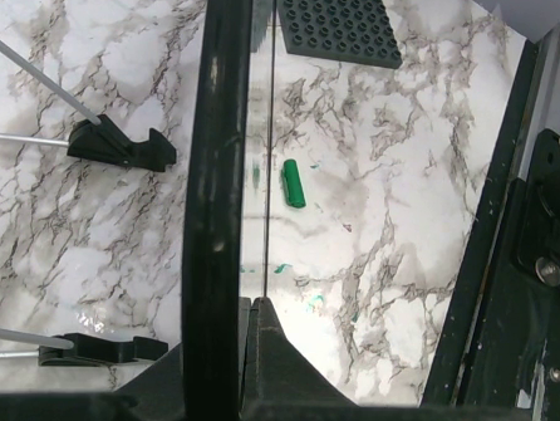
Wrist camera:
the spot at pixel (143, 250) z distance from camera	0.34 m
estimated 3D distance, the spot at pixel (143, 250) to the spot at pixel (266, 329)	0.24 m
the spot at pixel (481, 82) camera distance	0.58 m
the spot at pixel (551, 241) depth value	0.49 m
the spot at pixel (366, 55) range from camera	0.51 m
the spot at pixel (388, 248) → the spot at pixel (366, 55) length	0.21 m
